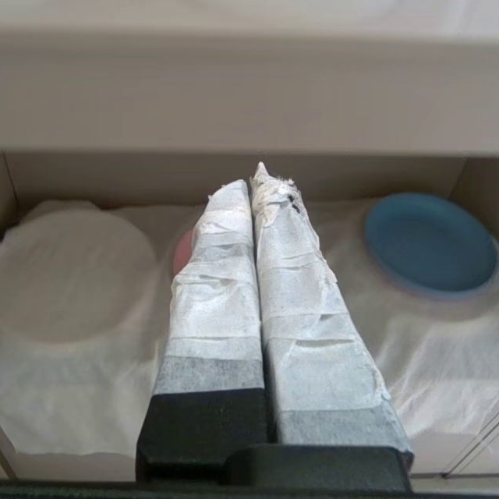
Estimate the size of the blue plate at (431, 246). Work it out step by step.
True size: about 18.7 cm
Edges: (368, 214), (491, 276)
Size in pixels = sqrt((491 - 368)^2 + (276 - 214)^2) = 138 px
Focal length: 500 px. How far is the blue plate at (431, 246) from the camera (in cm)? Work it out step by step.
Depth = focal length * true size / size in pixels = 500 * 18.7 / 138 = 67.8 cm
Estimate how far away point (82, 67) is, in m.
0.33
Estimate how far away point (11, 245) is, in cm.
72.8
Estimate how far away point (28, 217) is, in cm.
77.4
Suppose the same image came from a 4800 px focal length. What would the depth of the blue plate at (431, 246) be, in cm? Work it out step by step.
Depth = focal length * true size / size in pixels = 4800 * 18.7 / 138 = 650.4 cm
